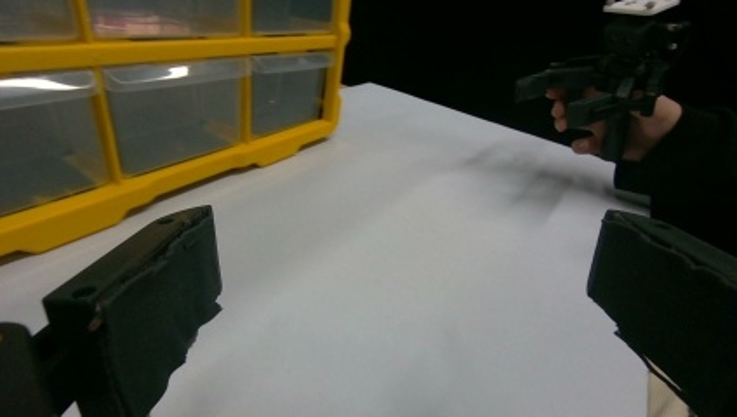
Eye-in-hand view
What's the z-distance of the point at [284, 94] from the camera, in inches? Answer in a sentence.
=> In this image, the depth of the point at [284, 94] is roughly 15.2 inches.
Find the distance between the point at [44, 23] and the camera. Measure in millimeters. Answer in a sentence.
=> The depth of the point at [44, 23] is 205 millimeters.
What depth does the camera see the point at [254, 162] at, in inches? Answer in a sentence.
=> In camera coordinates, the point at [254, 162] has a depth of 14.5 inches.
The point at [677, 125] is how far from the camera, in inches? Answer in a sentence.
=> The point at [677, 125] is at a depth of 15.5 inches.
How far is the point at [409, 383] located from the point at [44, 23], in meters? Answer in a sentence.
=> The 3D distance between the point at [409, 383] and the point at [44, 23] comes to 0.279 meters.
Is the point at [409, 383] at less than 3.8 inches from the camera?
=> No
